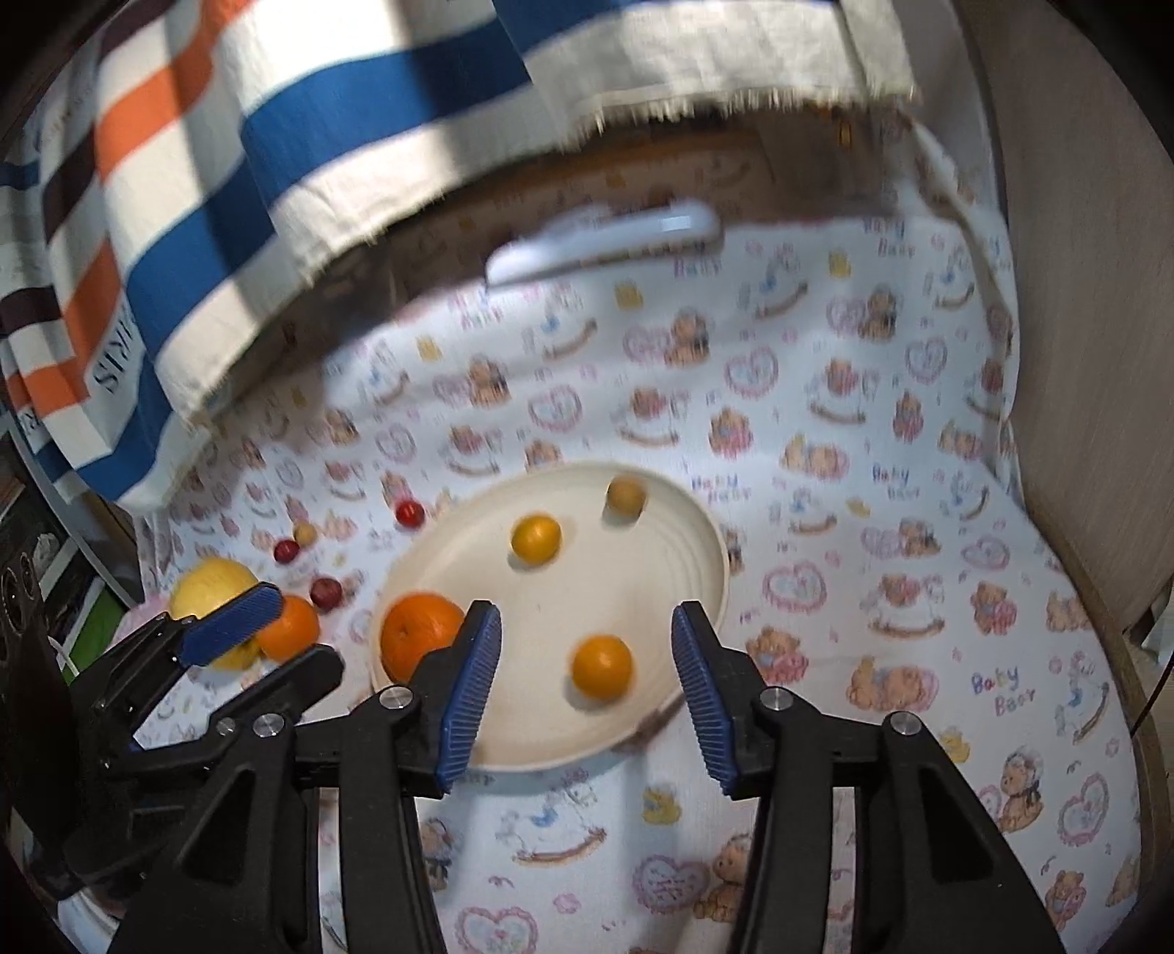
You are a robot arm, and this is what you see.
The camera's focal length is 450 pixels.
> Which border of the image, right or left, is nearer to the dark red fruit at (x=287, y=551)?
left
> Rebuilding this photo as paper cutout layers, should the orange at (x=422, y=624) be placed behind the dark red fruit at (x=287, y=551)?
no
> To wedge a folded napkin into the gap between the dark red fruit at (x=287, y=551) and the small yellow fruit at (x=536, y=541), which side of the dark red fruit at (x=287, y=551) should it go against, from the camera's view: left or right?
right
